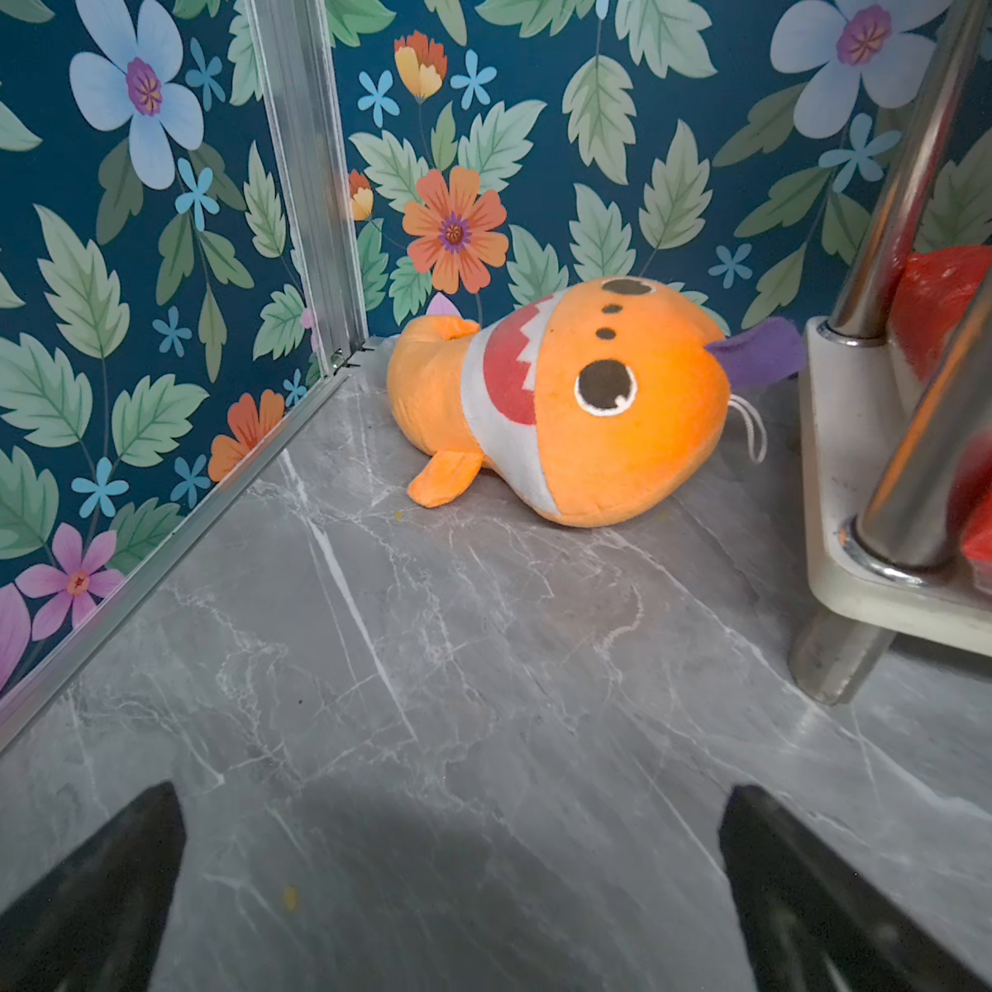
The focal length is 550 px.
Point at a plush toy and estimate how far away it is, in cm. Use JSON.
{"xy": [579, 398], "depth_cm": 22.8}
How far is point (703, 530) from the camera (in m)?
0.276
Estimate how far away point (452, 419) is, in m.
0.283
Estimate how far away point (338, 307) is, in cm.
49.5
